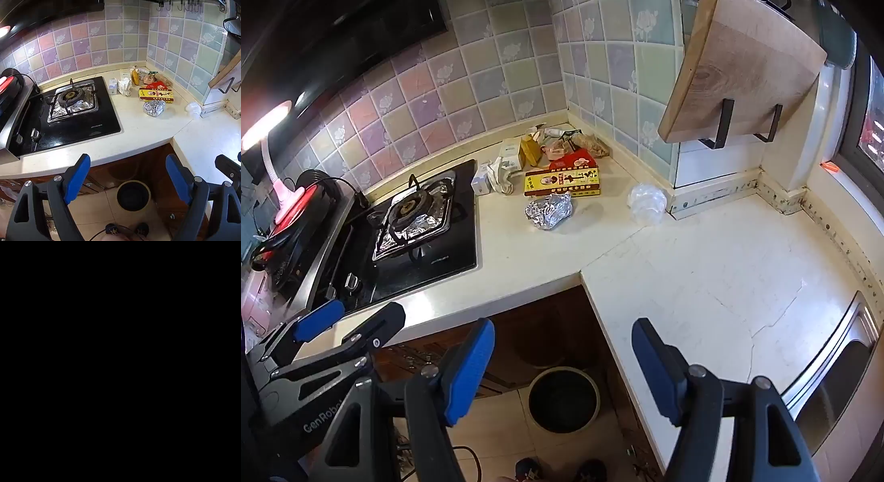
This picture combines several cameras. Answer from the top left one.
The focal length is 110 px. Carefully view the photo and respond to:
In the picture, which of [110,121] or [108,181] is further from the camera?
[108,181]

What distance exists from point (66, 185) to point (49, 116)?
0.43 metres

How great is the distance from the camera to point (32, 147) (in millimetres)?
322

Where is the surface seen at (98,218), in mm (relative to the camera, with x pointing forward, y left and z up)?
(692, 200, -820)

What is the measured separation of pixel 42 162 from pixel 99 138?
0.21 meters

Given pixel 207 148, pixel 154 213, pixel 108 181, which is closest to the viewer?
pixel 207 148

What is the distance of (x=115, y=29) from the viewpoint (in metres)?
0.51

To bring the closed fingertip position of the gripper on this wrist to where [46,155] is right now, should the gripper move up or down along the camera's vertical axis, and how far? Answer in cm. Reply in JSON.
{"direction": "down", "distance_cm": 7.2}

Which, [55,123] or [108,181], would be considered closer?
[55,123]

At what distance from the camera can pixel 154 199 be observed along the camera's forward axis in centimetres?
68.7

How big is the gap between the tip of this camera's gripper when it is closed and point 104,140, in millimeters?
222

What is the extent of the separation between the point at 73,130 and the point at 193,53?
54.7 cm

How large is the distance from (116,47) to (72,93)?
402 millimetres

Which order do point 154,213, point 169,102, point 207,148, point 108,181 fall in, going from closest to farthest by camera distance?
point 207,148 < point 169,102 < point 108,181 < point 154,213

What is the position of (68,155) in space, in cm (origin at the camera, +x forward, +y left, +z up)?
(30.9, 15.9, -10.5)

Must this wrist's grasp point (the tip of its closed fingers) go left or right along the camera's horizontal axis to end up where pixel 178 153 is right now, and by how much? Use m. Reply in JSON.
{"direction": "right", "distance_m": 0.177}

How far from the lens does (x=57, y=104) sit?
0.46 meters

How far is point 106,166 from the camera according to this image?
1.369ft

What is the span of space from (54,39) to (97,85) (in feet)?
1.28

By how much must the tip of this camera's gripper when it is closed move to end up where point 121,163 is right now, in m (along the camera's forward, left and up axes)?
(0.305, 0.003, -0.131)

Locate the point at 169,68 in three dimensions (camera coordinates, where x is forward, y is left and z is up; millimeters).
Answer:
(522, -253, 281)

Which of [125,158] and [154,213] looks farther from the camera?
[154,213]

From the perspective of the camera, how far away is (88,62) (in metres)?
0.62

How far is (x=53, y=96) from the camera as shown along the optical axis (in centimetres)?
49.4

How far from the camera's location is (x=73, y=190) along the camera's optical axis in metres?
0.07

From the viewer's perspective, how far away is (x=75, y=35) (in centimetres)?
46.5

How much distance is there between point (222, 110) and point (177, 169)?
59.7 cm
